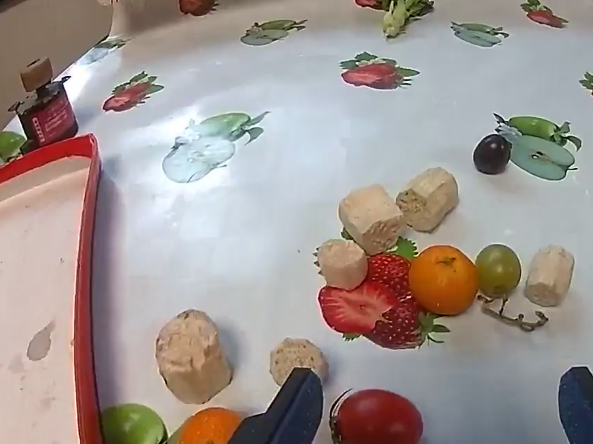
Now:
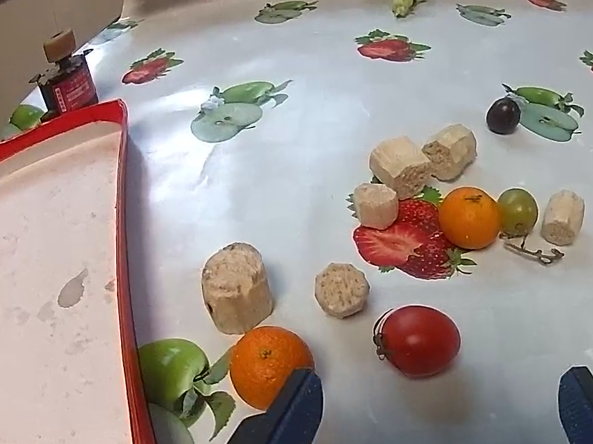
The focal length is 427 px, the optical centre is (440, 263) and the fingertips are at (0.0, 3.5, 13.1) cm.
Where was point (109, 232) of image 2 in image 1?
[75, 283]
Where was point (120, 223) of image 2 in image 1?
[82, 276]
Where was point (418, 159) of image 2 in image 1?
[389, 212]
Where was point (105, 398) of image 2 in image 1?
out of view
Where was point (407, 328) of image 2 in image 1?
[364, 414]
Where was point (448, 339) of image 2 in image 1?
[410, 425]
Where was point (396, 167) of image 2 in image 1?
[364, 221]
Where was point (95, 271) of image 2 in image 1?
[62, 324]
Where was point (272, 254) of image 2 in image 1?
[234, 317]
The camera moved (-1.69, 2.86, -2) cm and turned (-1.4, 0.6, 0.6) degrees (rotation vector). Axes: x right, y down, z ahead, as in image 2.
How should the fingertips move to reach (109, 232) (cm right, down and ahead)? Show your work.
Match in image 1: (75, 283)
Lens distortion: too large to triangulate
Estimated depth ≈ 20.8 cm
Right of the camera ≈ -20.7 cm
Down from the camera ≈ -1.9 cm
From the fingertips = (right, down, depth) - fingertips = (-20.7, -1.9, 20.8) - (0.0, 3.5, 13.1) = (-20.7, -5.4, 7.7) cm
Between the fingers? no
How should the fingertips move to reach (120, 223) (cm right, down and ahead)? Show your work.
Match in image 1: (82, 276)
Lens distortion: too large to triangulate
Estimated depth ≈ 18.6 cm
Right of the camera ≈ -17.6 cm
Down from the camera ≈ -2.2 cm
From the fingertips = (right, down, depth) - fingertips = (-17.6, -2.2, 18.6) - (0.0, 3.5, 13.1) = (-17.6, -5.7, 5.5) cm
Between the fingers? no
